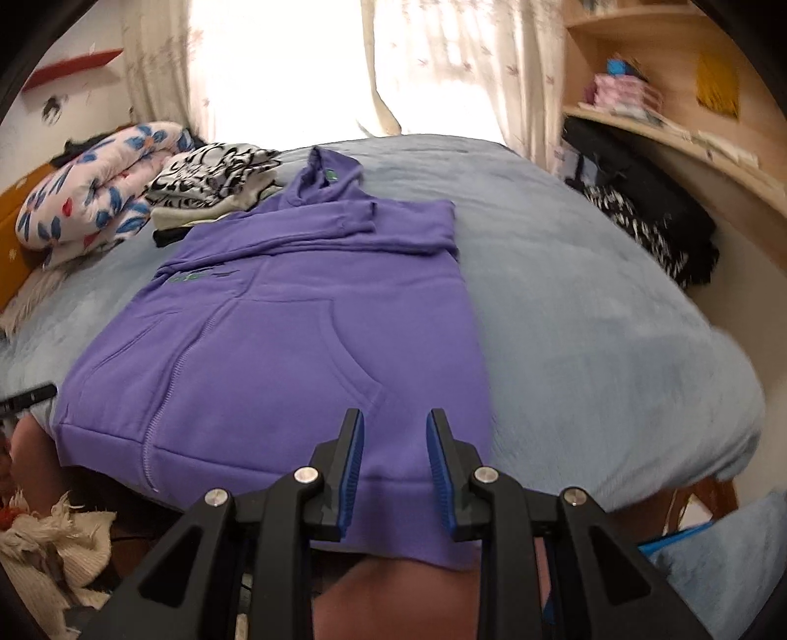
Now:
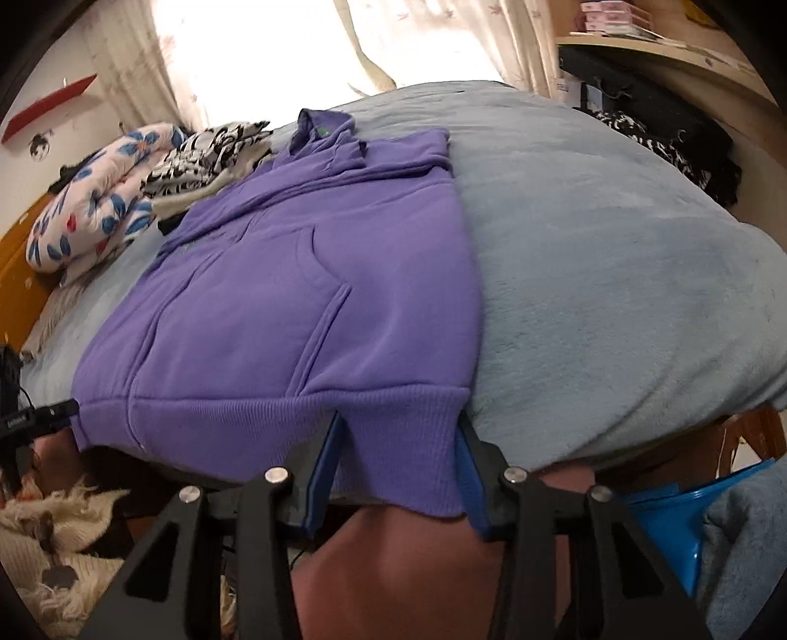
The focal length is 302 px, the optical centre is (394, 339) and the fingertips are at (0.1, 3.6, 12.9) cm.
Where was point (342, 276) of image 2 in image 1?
[372, 373]
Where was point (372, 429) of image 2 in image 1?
[409, 511]
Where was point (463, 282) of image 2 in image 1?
[475, 396]
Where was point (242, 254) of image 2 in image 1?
[259, 314]
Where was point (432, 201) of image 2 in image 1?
[445, 298]
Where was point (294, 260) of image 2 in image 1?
[319, 339]
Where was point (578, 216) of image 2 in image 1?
[570, 326]
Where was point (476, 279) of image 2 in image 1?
[486, 393]
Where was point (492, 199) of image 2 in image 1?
[495, 296]
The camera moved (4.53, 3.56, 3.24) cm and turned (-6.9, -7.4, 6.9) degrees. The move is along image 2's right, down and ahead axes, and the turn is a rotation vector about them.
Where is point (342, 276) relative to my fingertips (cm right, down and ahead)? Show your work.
Same point in image 1: (372, 373)
Lens distortion: small
Corrected for the turn = (372, 373) rotated by (6.9, 7.4, -6.9) degrees = (413, 337)
Disparity in x = 413 - 342 = 71 px
Pixels from centre = 413 - 394 = 19 px
Depth = (focal length * move right - pixels from centre * move ahead) / disparity = (302 * 4.53 - 19 * 3.24) / 71 = (1368.06 - 61.56) / 71 = 1306.5 / 71 = 18.4 cm
Right of the camera ~ -3.3 cm
Down from the camera ~ -4.0 cm
From the fingertips = (right, down, depth) - fingertips = (-3.3, -4.0, 18.4) - (0.1, 3.6, 12.9) = (-3.4, -7.6, 5.5) cm
Would closing now pinch that exact spot? no
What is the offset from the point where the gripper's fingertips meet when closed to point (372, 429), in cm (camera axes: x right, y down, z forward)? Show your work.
Same point in image 1: (409, 511)
Lens distortion: too large to triangulate
Depth ~ 10.8 cm
Right of the camera = (x - centre x) * depth / focal length = (372 - 394) * 10.8 / 302 = -0.8 cm
Down from the camera = (y - centre y) * depth / focal length = (429 - 339) * 10.8 / 302 = 3.2 cm
From the fingertips = (right, down, depth) - fingertips = (-0.8, 3.2, 10.8) - (0.1, 3.6, 12.9) = (-0.9, -0.4, -2.1) cm
Would closing now pinch that exact spot? yes
